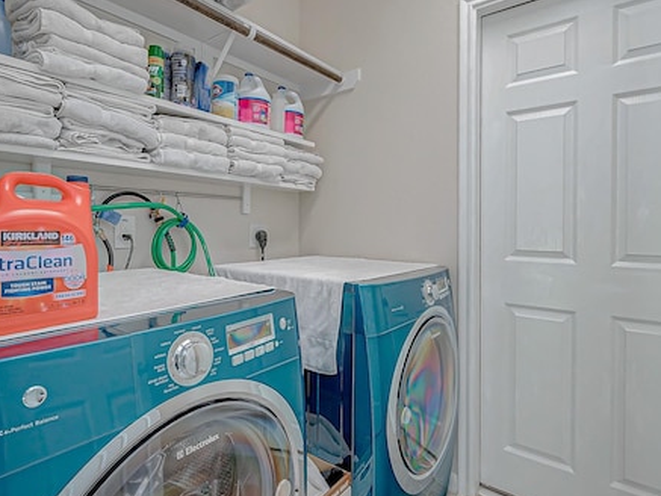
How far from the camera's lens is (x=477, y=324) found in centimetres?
183

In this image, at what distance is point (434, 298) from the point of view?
1606mm

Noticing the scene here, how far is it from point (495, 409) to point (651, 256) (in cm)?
87

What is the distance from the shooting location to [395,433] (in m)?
1.37

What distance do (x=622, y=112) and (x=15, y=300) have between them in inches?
74.4

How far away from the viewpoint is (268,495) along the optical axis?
3.14 feet

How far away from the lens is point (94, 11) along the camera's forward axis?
1376 millimetres

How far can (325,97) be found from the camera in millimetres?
2207

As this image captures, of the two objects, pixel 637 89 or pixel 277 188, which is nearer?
pixel 637 89

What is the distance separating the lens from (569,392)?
1.67 m

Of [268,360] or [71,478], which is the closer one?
[71,478]

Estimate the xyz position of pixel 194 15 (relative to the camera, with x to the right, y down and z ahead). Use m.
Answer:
(-0.52, -0.88, 1.46)

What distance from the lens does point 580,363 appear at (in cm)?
164

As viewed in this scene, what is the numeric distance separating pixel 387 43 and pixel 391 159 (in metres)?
0.58

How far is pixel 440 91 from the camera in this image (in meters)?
1.81

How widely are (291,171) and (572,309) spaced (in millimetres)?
1337

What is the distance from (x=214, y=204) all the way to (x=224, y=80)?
554 millimetres

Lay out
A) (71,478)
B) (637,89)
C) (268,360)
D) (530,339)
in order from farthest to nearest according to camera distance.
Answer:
(530,339), (637,89), (268,360), (71,478)

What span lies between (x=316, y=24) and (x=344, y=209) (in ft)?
3.51

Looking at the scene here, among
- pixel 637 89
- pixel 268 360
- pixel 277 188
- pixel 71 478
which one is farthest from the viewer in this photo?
pixel 277 188

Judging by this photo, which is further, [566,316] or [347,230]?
[347,230]

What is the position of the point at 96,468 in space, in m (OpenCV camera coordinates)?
(-0.36, 0.34, 0.64)

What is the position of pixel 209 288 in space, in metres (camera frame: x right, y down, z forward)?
(-0.33, 0.10, 1.09)
